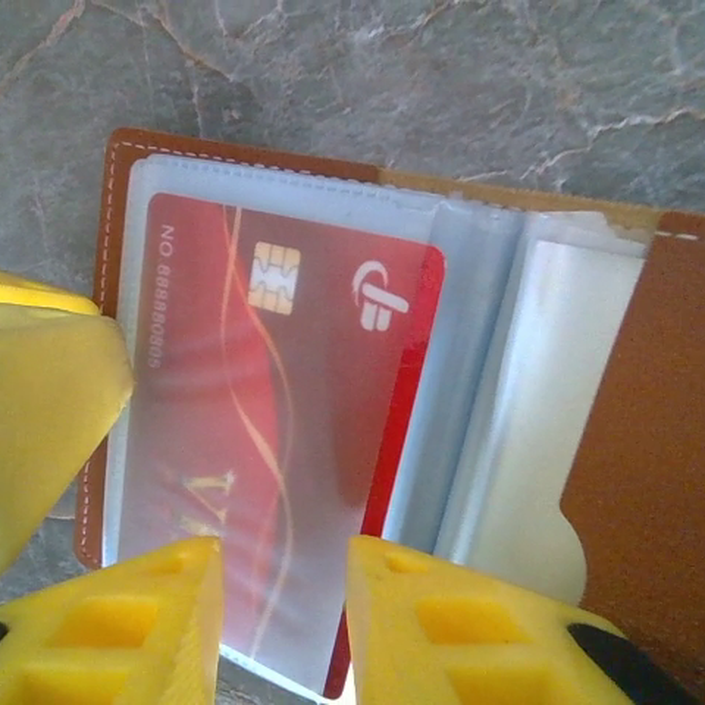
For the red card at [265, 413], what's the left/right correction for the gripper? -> left by 4 millimeters
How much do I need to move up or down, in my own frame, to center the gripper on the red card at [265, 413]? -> up by 18 millimeters
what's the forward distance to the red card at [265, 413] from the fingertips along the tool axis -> 17 millimeters
